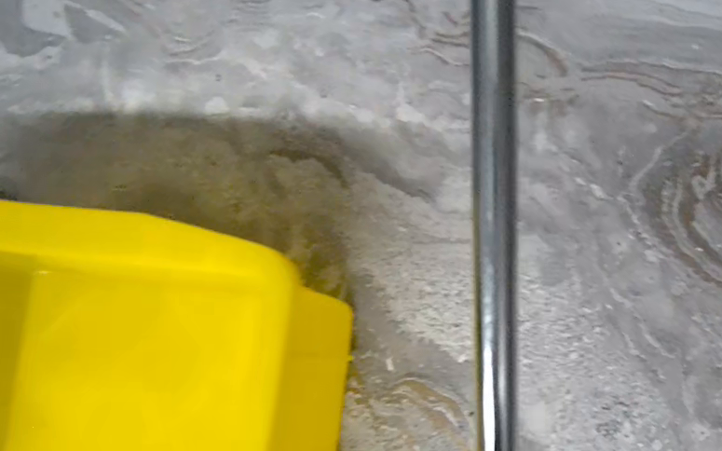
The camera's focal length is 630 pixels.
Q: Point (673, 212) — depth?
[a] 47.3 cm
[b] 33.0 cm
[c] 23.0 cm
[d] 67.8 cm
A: c
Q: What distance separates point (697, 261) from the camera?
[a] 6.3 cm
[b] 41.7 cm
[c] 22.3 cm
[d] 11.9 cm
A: c
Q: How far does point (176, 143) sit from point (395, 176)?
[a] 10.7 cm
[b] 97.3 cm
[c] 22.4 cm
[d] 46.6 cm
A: a
